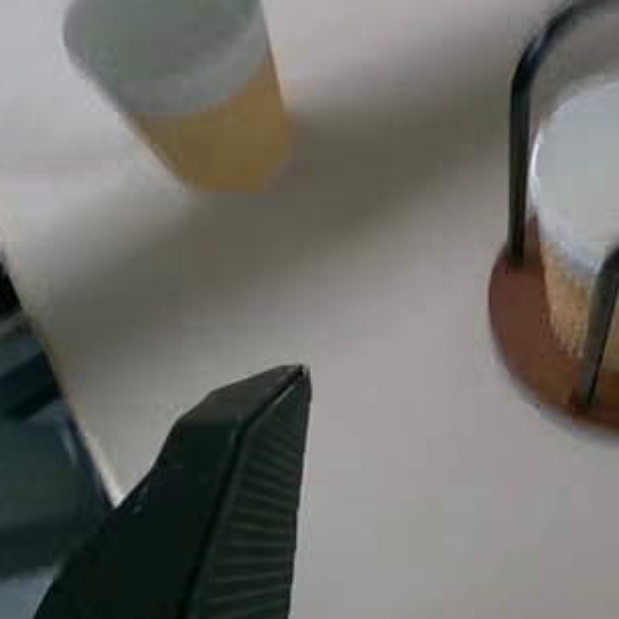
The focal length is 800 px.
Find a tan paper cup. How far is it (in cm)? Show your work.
Position in the image: (165, 27)
Endpoints: (130, 122), (261, 7)
Span in pixels = √((261 - 130)² + (122 - 7)²) = 174 px
True span ≈ 6.5 cm
Depth = focal length · true span / span in pixels = 800 · 6.5 / 174 = 29.9 cm
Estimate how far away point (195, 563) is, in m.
0.062
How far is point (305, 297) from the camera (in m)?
0.337
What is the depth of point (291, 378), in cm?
9.7
